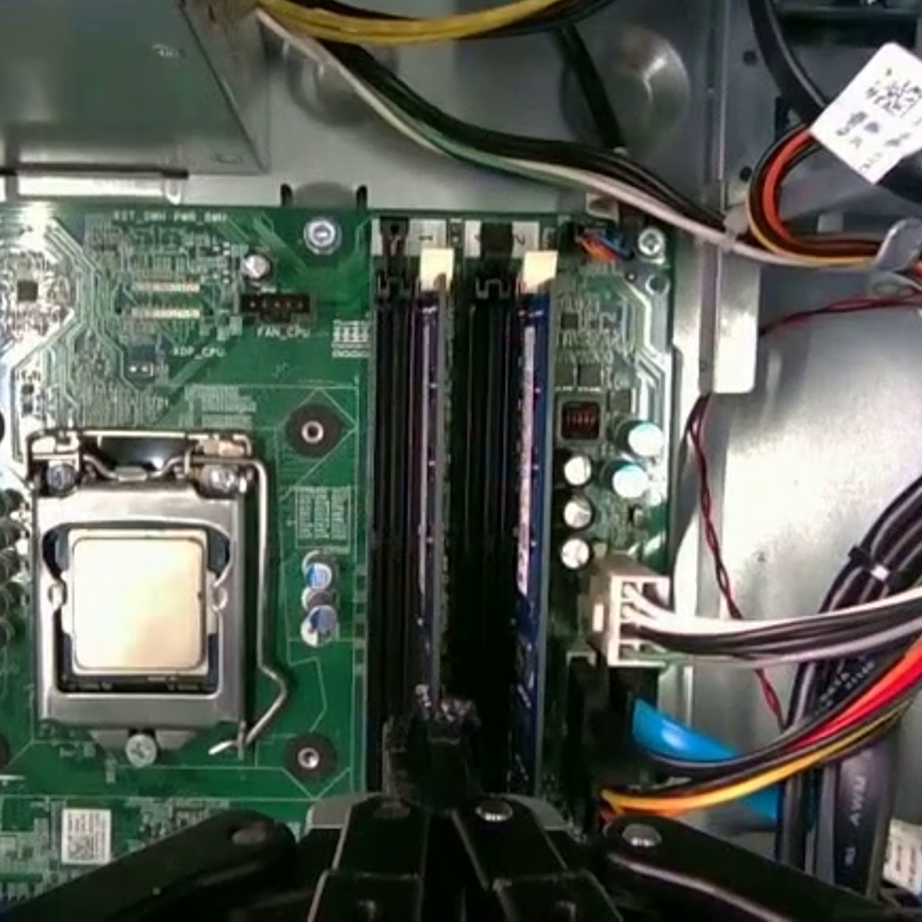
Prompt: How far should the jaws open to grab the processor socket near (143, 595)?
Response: About 0.030 m across.

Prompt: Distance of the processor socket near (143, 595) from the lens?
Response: About 0.185 m from the camera.

